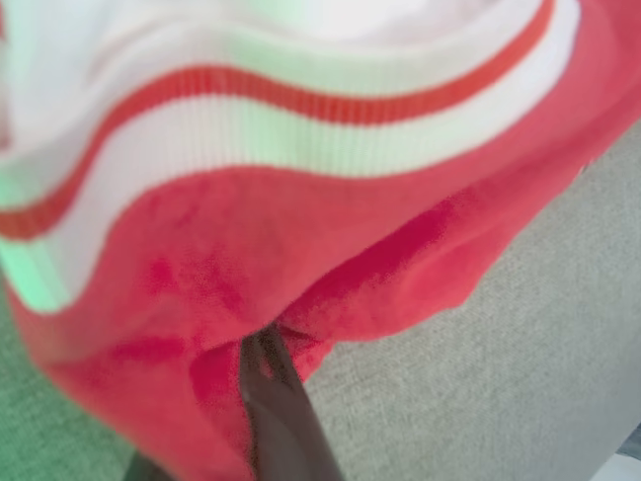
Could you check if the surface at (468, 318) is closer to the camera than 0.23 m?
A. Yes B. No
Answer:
A
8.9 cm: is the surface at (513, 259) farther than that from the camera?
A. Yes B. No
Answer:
A
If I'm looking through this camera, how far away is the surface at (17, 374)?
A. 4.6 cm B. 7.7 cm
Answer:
B
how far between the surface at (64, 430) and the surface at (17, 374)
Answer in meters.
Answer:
0.014 m
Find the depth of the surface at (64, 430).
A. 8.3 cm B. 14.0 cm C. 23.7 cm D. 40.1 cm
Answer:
A
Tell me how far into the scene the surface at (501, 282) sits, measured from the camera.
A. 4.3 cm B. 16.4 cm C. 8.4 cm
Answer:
B
